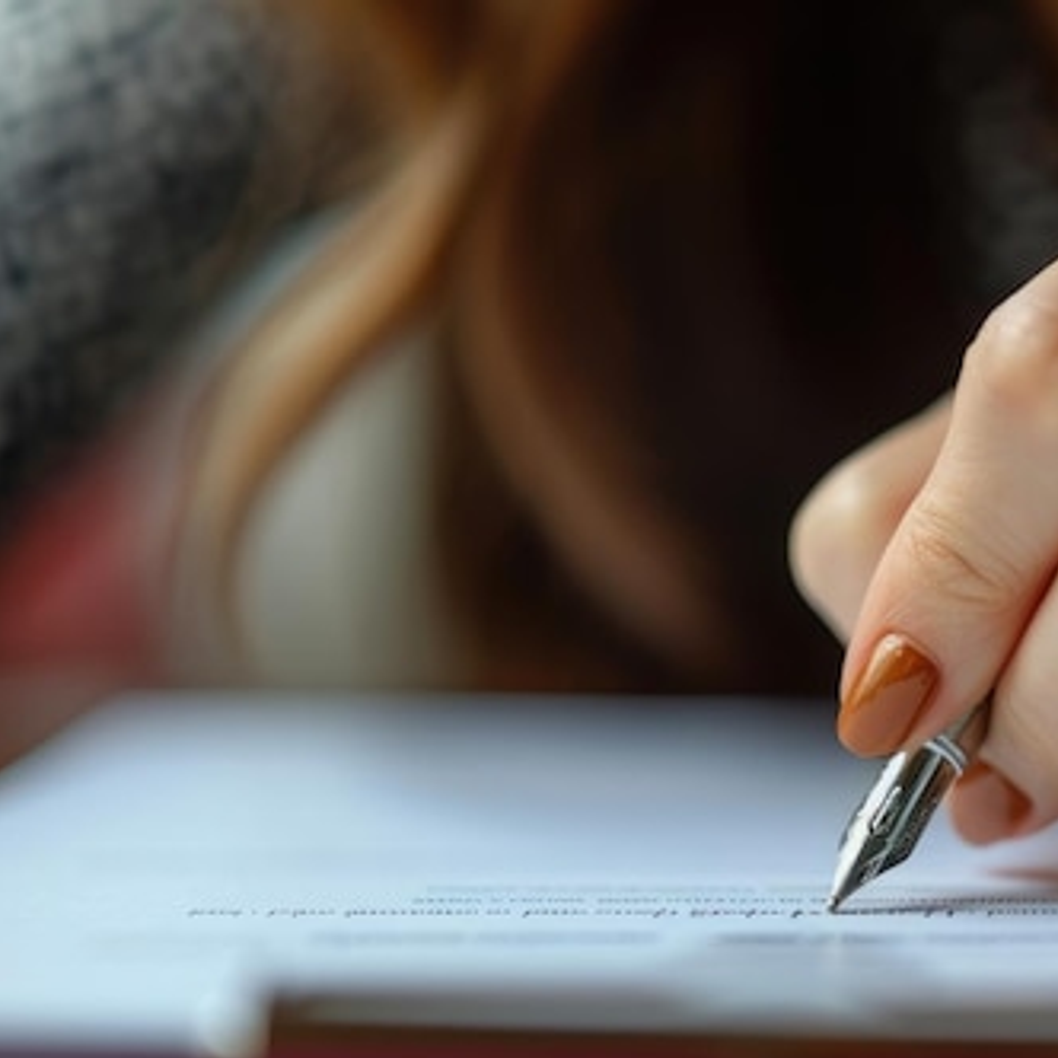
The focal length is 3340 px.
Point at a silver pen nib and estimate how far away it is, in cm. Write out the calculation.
Position in the image: (903, 804)
Opposite edges: (826, 906), (983, 705)
Apparent span = √((983 − 826)² + (906 − 705)²) = 255 px
True span ≈ 2.4 cm
Distance = focal length × true span / apparent span = 3340 × 2.4 / 255 = 31.4 cm
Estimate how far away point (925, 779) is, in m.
0.32
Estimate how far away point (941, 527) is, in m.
0.30
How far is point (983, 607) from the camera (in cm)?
30.7
